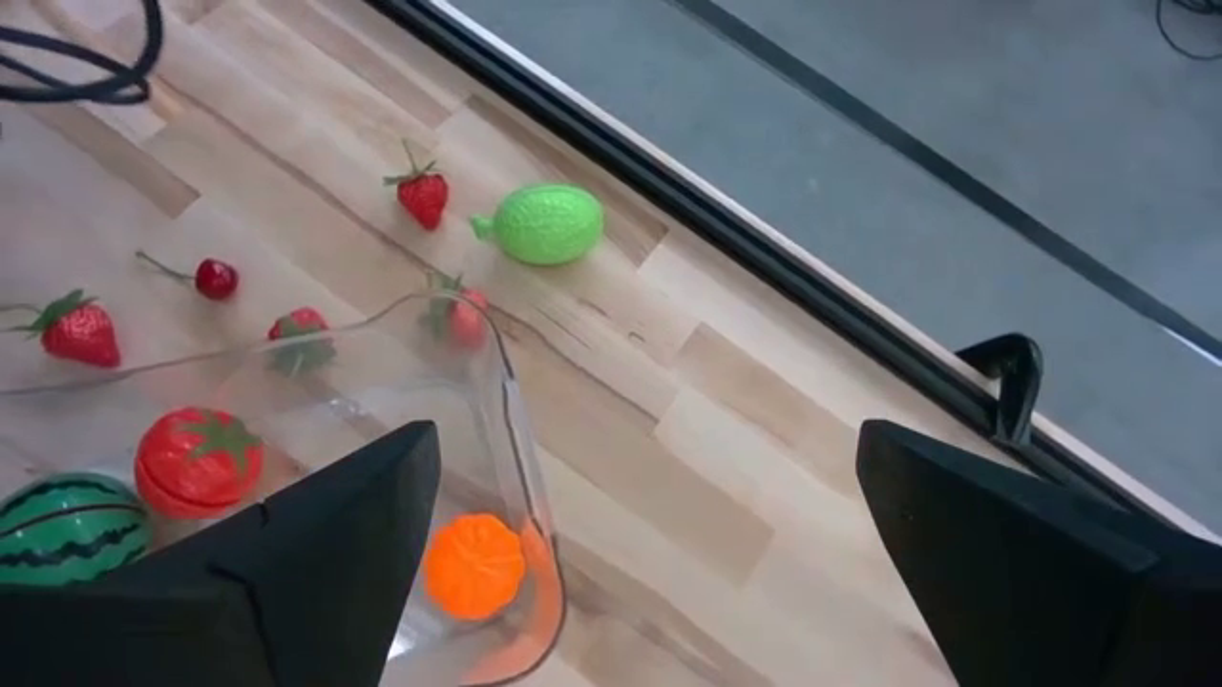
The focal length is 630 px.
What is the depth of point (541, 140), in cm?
44.4
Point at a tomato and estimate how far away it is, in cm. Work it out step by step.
Position in the image: (197, 451)
Edge pixels: (199, 409), (199, 516)
Apparent size = 516 - 409 = 107 px
Real size ≈ 5.1 cm
Distance = focal length · real size / apparent size = 630 · 5.1 / 107 = 30.0 cm
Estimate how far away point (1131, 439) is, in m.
1.476
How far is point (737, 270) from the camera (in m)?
0.438
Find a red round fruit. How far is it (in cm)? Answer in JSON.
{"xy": [214, 273], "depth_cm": 35.5}
